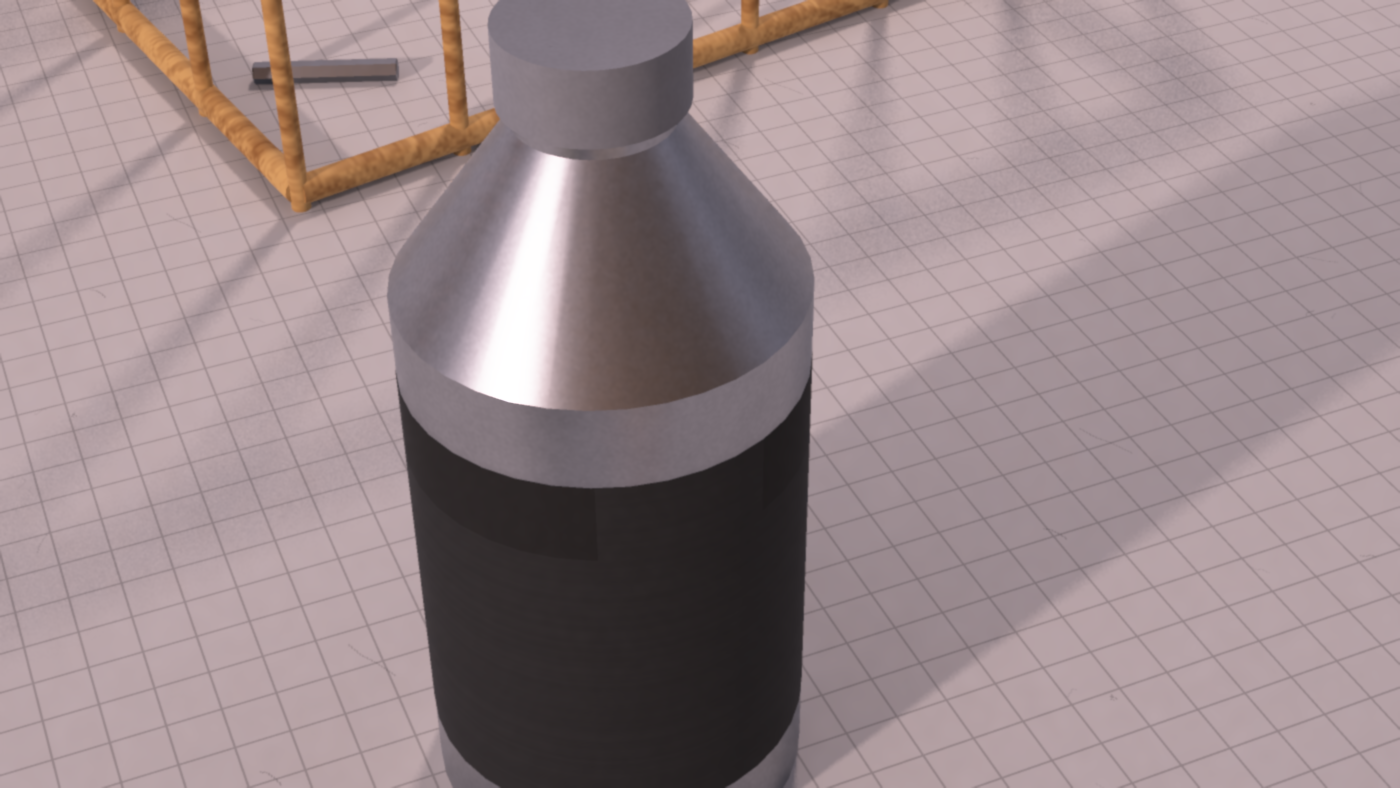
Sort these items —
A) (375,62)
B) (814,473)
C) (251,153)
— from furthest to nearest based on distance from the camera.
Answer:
(375,62) > (251,153) > (814,473)

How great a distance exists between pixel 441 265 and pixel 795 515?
0.074 m

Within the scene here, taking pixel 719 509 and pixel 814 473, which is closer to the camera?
pixel 719 509

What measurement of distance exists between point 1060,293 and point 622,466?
22.1 cm

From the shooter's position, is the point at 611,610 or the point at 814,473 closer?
the point at 611,610

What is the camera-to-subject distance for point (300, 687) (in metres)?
0.414

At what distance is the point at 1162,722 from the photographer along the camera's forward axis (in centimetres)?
40.6

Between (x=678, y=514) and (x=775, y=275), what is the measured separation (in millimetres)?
40

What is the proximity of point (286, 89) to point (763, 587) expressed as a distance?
0.230 meters

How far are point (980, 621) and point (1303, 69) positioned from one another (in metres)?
0.247

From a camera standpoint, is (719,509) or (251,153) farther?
(251,153)

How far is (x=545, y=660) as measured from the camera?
34.8cm

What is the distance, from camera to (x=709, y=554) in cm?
33.7

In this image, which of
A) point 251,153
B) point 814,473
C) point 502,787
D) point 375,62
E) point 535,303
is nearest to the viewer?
point 535,303

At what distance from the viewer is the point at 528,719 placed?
14.11 inches

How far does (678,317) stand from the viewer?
315mm

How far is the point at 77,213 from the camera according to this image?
54.5cm

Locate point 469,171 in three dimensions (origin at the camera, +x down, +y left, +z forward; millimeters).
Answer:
(-34, 35, 326)

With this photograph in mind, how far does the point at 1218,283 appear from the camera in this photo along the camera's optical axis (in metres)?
0.518

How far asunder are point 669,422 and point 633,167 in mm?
38

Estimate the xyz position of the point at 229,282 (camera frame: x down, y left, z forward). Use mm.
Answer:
(-27, 115, 521)

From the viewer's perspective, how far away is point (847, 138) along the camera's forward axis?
57.1cm

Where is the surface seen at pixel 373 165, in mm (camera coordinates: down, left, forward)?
(-59, 84, 549)
